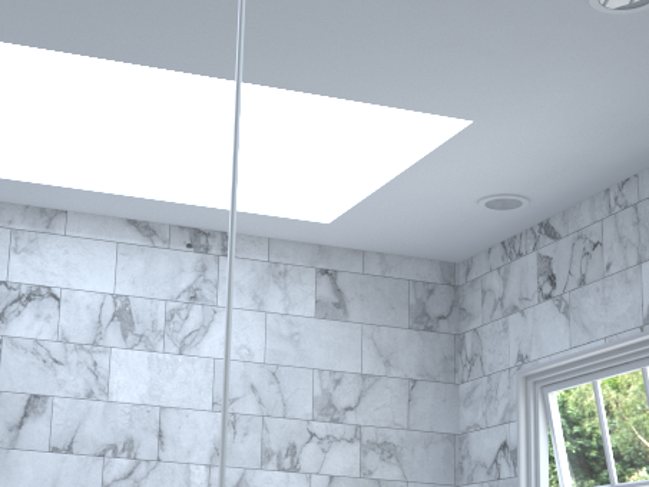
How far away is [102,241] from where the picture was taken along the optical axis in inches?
251

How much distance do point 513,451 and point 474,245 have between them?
3.95 feet

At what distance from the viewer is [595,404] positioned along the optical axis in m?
5.76

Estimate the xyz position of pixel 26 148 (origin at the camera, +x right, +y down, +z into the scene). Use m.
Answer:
(-1.51, -0.49, 6.38)

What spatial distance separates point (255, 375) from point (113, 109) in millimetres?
1615

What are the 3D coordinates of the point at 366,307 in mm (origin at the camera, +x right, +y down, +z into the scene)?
(205, 322, 6442)

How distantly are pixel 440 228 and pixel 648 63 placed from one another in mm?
1256

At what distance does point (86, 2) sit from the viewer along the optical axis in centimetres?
580

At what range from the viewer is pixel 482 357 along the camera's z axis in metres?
6.26

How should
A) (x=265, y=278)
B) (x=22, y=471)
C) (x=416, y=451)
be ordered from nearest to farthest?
(x=22, y=471), (x=416, y=451), (x=265, y=278)

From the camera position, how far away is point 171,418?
19.3 ft

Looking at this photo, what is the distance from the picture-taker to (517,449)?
579 centimetres

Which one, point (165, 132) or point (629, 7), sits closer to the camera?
point (629, 7)

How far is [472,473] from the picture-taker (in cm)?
593

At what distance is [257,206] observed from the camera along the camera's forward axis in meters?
6.45

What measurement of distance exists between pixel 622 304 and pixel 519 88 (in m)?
1.08

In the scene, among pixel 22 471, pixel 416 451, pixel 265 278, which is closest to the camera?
pixel 22 471

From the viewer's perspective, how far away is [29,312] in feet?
20.0

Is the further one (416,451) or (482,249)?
(482,249)

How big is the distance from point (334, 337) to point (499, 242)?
0.98m

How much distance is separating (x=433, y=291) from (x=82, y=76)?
7.03ft

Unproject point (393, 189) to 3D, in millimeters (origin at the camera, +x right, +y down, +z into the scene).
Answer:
(330, -259, 6291)

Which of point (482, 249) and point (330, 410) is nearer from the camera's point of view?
point (330, 410)
